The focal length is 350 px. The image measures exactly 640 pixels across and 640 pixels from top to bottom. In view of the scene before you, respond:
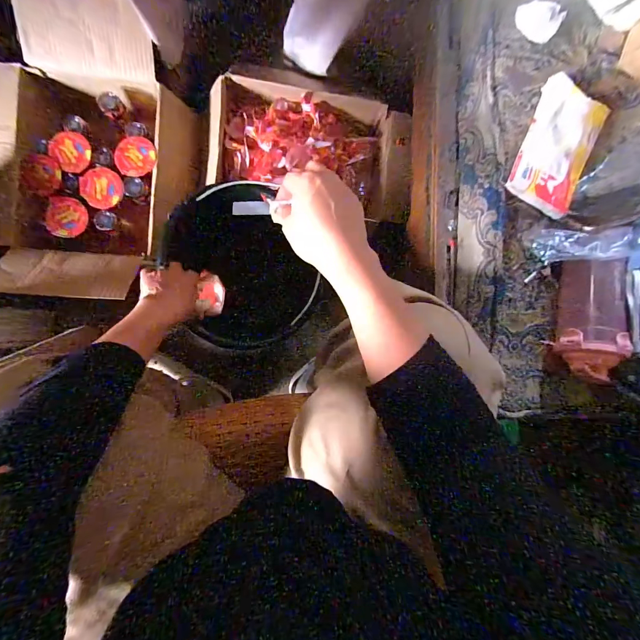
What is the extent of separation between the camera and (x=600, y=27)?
1.730 feet

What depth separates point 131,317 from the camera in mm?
409

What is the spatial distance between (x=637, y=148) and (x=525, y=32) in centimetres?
24.1

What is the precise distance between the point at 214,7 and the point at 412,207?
0.547 metres

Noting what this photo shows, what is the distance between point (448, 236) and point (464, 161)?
0.114 meters

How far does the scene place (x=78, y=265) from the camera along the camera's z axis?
610 mm

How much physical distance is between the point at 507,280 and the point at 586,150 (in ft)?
0.653

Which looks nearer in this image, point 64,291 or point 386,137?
point 64,291

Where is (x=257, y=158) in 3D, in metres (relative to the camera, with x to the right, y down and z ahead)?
(-0.125, -0.320, 0.692)

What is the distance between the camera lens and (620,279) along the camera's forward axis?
47.2 centimetres

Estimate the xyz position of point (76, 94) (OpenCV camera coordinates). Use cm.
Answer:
(-44.5, -41.3, 63.7)

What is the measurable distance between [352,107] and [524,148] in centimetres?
40.4

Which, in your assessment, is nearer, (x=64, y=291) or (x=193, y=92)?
(x=64, y=291)

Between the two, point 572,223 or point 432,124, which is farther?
point 432,124

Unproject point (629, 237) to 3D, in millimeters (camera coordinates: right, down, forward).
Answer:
(411, -110, 463)

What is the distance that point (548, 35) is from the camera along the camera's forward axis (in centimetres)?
50.0

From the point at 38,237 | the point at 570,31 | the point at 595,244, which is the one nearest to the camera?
the point at 595,244

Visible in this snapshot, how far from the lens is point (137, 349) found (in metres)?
0.393

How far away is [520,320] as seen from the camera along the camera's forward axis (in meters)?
0.506

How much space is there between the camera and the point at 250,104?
27.54 inches

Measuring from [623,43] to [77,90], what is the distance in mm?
903

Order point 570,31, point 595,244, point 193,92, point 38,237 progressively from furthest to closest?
point 193,92
point 38,237
point 570,31
point 595,244

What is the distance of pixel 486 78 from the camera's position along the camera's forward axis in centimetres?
51.2
